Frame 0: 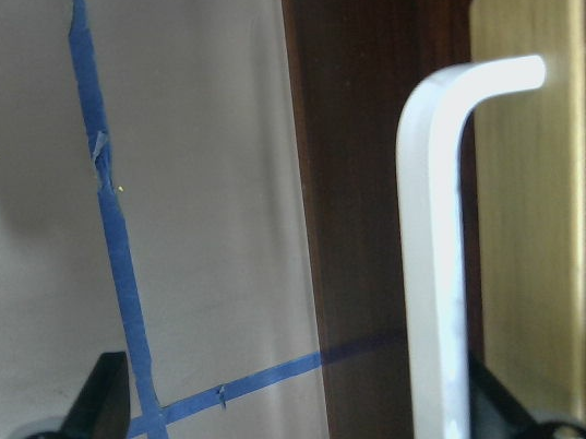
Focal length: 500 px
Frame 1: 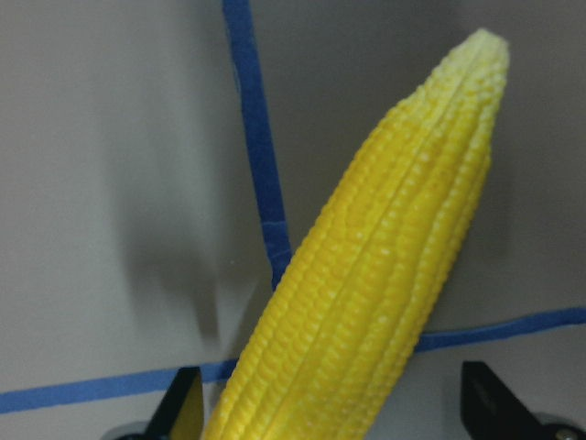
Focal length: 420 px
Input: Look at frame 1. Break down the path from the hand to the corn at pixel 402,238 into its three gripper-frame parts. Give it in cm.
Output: Approximately 2.0 centimetres right, 5.6 centimetres up and 2.7 centimetres back.
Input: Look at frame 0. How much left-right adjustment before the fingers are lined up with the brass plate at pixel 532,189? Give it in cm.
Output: That's 5.8 centimetres right.
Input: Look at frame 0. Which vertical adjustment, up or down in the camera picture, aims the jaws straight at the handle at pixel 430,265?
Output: Should be up.
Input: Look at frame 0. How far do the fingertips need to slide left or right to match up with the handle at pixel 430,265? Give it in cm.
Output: I'd say 3.2 centimetres right.
